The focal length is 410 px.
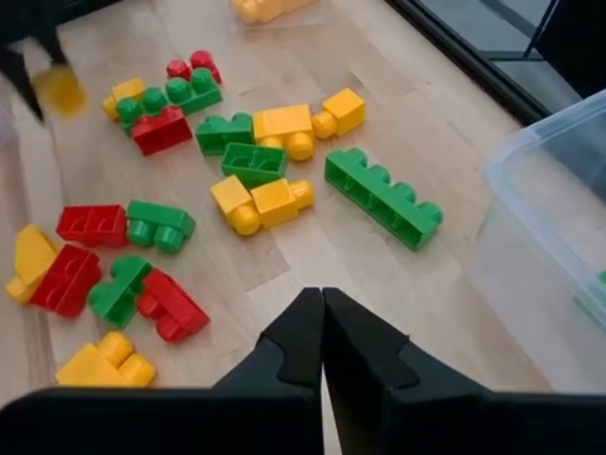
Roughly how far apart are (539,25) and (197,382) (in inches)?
72.63

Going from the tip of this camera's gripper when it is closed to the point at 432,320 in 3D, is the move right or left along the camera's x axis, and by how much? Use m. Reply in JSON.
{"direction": "right", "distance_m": 0.107}

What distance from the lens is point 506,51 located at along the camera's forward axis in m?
1.714

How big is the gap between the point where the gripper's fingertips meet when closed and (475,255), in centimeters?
27.2

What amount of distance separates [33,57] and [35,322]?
0.427 meters

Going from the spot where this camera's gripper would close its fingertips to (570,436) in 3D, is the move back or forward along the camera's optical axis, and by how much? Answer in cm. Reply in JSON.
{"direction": "back", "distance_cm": 7.4}

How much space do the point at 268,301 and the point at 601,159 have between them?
0.304m

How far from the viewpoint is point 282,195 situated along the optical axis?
399 mm

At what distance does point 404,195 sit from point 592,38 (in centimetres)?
146.7

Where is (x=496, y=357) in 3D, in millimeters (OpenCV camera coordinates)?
(159, 107, 342)

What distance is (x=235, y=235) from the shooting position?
41.6cm

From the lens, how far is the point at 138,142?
459mm

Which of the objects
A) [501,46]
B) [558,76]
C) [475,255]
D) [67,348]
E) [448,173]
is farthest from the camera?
[501,46]

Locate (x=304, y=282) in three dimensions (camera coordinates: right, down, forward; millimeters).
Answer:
(1, 52, 386)

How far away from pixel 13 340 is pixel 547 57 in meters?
1.892

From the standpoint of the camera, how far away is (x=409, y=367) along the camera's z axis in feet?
0.211

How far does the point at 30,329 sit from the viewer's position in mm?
381

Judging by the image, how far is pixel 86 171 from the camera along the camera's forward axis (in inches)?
18.70

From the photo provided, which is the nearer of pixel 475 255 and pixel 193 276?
pixel 475 255

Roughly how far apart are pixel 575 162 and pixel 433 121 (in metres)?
0.176

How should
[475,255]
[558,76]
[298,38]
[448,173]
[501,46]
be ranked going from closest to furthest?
[475,255] < [448,173] < [298,38] < [558,76] < [501,46]

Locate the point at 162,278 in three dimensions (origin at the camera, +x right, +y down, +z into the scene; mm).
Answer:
(-129, 47, 365)

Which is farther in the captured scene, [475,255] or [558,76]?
[558,76]

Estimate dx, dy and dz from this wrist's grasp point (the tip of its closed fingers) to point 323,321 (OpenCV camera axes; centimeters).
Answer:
(-0.1, 0.0, -2.7)

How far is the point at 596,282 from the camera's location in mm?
220

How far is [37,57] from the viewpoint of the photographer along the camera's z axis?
58.6 cm

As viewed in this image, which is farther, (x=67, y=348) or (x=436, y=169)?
(x=436, y=169)
